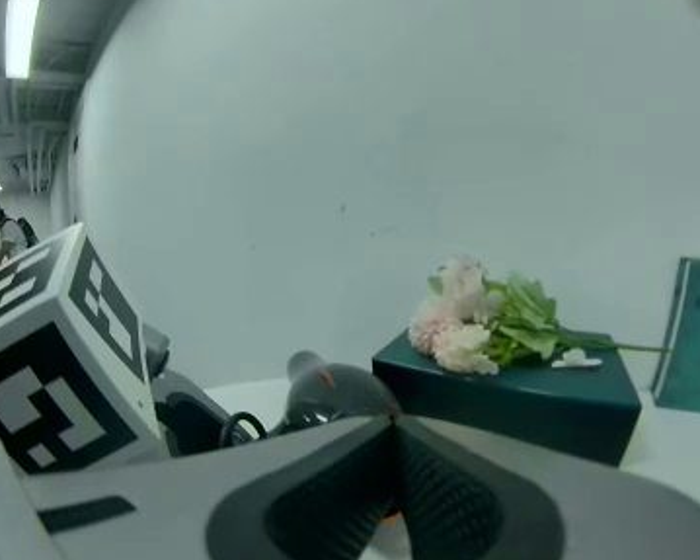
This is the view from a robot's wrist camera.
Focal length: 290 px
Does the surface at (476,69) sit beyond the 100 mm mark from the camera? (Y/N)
Y
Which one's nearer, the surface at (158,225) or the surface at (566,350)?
the surface at (566,350)
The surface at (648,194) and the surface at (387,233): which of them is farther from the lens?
the surface at (387,233)
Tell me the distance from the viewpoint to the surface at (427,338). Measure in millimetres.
268 mm
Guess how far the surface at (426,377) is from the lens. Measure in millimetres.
252 mm
